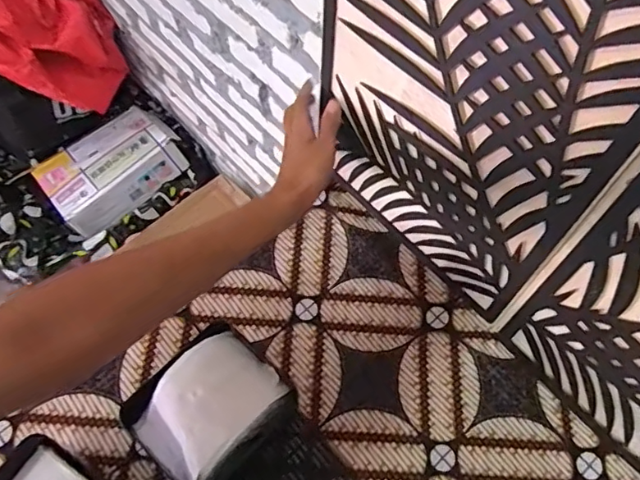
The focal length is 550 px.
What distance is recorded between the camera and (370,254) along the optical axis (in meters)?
0.674

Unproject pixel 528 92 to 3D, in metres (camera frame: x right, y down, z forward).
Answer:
(0.152, -0.108, 0.395)

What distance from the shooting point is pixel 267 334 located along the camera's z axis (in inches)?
24.81

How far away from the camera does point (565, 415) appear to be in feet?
1.910

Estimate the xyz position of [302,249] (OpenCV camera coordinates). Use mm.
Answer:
(-21, 12, 678)

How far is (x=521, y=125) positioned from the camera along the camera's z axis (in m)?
0.416

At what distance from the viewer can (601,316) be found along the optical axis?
0.476 meters

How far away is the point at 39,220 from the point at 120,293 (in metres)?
1.132

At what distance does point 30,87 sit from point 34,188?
30.0 centimetres

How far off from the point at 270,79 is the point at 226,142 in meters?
0.425

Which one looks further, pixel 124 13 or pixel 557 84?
pixel 124 13

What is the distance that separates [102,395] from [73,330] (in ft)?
0.746

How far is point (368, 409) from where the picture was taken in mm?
591

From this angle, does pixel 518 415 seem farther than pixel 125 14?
No

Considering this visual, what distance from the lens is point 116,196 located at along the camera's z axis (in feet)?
4.500

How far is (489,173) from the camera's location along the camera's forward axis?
0.476 m

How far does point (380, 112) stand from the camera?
1.806 feet

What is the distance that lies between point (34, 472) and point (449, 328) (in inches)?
16.88

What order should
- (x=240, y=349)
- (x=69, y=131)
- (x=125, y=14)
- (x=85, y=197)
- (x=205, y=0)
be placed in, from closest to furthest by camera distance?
(x=240, y=349) < (x=205, y=0) < (x=125, y=14) < (x=85, y=197) < (x=69, y=131)

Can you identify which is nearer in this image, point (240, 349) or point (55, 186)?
point (240, 349)

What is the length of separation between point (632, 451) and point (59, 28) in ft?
4.389

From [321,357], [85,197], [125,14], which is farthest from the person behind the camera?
[85,197]

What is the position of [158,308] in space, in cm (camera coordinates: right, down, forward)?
(-12.8, 5.4, 45.1)
